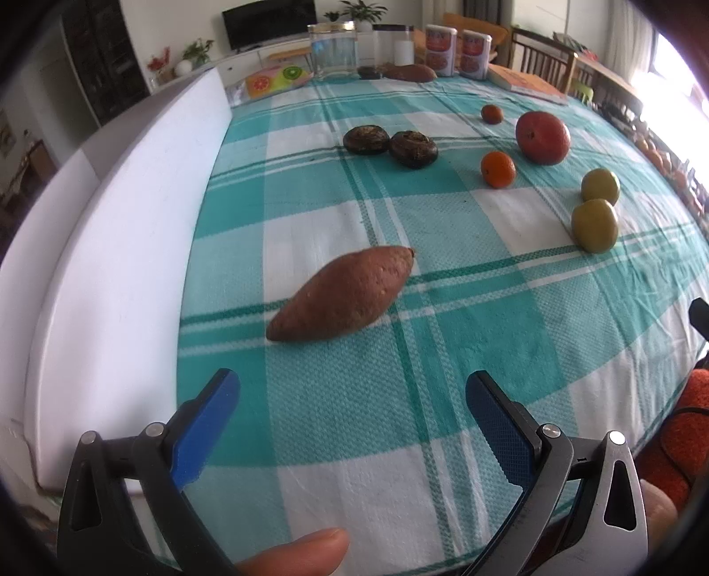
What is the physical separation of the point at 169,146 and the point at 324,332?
19.7 centimetres

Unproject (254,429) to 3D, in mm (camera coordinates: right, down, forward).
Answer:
(-53, 75, 131)

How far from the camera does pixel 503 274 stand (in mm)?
169

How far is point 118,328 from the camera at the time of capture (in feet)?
0.33

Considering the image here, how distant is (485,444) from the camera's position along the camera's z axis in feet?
0.39

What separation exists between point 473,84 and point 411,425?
23.72 inches

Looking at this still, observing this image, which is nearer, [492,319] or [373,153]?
[492,319]

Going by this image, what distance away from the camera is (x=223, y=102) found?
30.6 centimetres

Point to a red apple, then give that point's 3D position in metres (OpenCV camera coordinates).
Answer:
(543, 137), at (0.206, -0.167, 0.203)

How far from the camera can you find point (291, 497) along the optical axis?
0.363 ft

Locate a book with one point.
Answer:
(527, 84)

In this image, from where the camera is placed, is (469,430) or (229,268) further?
(229,268)

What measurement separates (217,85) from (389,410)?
44.3 cm

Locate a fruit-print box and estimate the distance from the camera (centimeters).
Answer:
(277, 80), 36.8 centimeters

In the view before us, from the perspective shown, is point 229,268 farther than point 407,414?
Yes

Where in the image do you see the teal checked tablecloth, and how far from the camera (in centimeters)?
(443, 310), 16.0 centimeters

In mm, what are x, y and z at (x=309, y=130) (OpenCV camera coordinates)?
(-51, -200, 289)

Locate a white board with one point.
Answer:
[111,265]

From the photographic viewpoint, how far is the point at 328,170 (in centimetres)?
23.7

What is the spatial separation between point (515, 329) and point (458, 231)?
3.28 inches

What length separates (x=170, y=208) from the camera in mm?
168

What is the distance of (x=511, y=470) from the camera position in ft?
0.21

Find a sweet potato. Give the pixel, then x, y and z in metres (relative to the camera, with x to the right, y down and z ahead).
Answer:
[343,294], at (-0.004, 0.000, 0.133)
